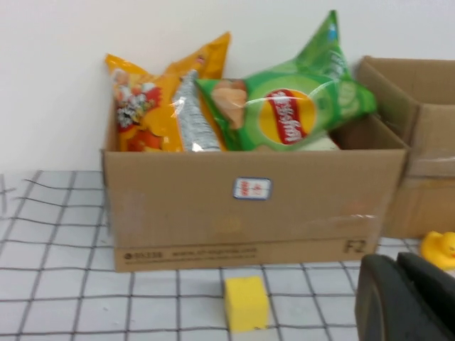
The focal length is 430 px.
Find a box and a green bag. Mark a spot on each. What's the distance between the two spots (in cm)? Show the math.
Box: pixel (229, 209), depth ~ 43.4 cm
Green bag: pixel (280, 108), depth ~ 45.1 cm
Offset in the image plane ~ 11.8 cm
Depth offset = 45.1 - 43.4 = 1.7 cm
Total distance = sqrt(offset in the image plane**2 + depth offset**2) = sqrt(11.8**2 + 1.7**2) = 11.9 cm
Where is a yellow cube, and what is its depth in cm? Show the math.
Position in the image: (245, 295)
Edge pixels: (224, 305), (268, 302)
Size in pixels = sqrt((268 - 224)**2 + (305 - 302)**2) = 44 px
Physical size ~ 4.3 cm
Distance from the camera = focal length * physical size / size in pixels = 430 * 4.3 / 44 = 42.0 cm
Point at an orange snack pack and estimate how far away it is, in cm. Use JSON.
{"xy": [163, 114], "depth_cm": 44.8}
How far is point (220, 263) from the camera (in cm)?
47.6
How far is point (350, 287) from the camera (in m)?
0.470
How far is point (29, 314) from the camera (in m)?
0.409
